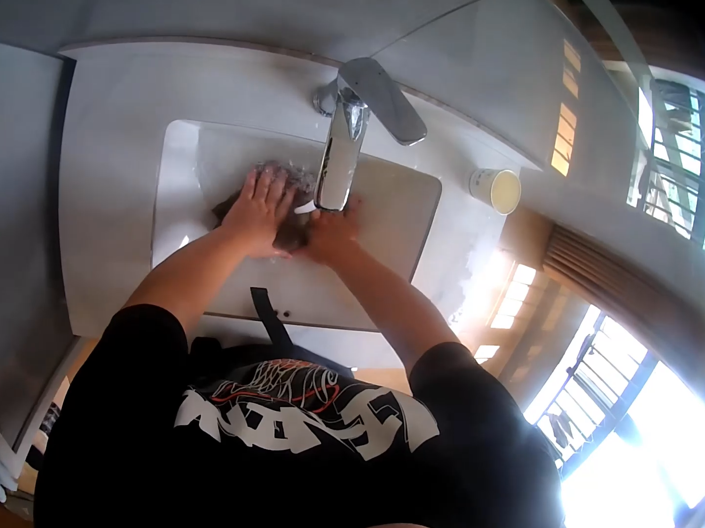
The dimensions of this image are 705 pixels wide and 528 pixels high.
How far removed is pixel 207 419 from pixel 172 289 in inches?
5.51

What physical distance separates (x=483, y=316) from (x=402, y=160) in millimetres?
1680

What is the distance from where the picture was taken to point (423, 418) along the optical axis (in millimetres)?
241

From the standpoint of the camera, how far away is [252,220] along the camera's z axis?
1.570ft

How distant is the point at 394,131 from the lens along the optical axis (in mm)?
245

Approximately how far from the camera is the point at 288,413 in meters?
0.237

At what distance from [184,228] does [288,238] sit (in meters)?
0.183

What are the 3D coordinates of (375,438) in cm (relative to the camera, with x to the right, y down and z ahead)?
(2.6, 15.2, 23.5)

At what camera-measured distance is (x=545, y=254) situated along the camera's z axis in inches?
70.48

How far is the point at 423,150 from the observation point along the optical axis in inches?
17.63

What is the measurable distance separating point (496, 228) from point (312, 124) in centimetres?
40.2

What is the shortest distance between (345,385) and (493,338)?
78.82 inches

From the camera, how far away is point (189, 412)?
7.27 inches

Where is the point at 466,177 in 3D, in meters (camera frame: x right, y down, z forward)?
(0.202, -0.150, 0.487)

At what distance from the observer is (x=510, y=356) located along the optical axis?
2108 millimetres

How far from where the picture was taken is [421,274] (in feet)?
1.776

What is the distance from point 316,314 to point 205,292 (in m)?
0.246

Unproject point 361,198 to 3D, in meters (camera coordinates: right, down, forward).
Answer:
(0.018, -0.122, 0.555)
